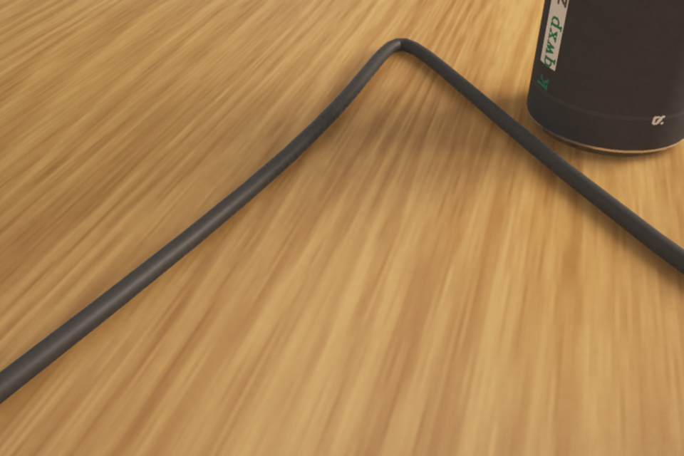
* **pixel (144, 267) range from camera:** 217 millimeters
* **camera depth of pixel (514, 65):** 357 millimeters
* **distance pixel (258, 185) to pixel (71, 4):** 235 millimeters
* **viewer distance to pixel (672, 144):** 285 millimeters
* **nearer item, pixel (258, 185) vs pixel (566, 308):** Pixel (566, 308)
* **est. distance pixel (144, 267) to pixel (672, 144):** 205 millimeters
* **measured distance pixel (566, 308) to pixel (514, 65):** 178 millimeters
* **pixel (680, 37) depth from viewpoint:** 254 millimeters
